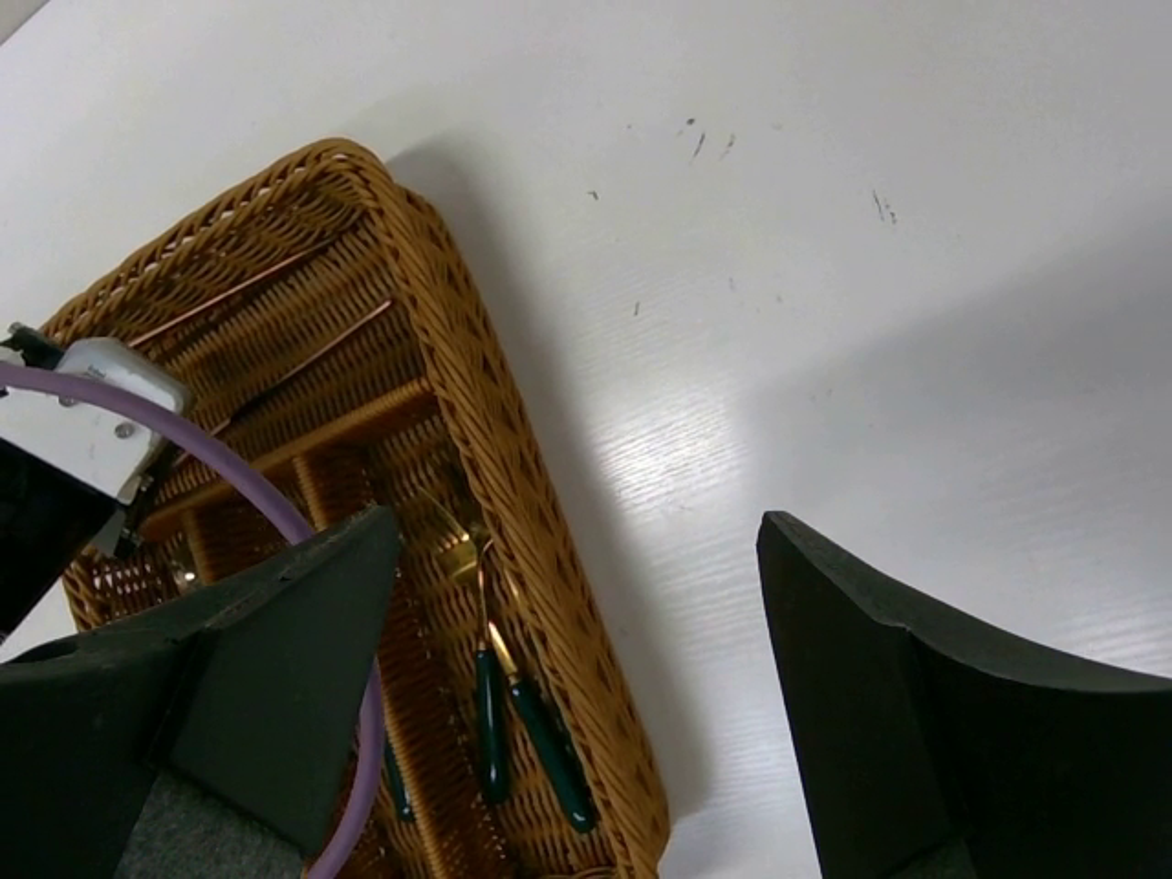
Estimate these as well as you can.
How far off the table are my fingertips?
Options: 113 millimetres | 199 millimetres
199 millimetres

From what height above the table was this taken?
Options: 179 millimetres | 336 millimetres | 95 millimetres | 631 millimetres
336 millimetres

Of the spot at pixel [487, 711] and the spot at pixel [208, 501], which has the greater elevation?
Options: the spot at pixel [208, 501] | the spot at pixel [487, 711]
the spot at pixel [208, 501]

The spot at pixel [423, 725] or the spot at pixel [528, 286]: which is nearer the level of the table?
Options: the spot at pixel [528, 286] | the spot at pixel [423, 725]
the spot at pixel [528, 286]

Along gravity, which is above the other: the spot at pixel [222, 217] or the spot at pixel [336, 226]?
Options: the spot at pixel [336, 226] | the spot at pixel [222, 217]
the spot at pixel [222, 217]

